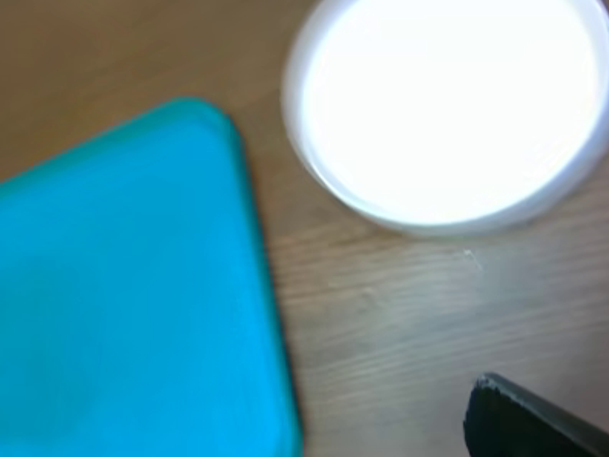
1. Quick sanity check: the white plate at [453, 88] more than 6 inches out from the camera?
Yes.
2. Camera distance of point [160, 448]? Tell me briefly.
Roughly 14.1 inches.
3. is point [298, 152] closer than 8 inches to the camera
No.
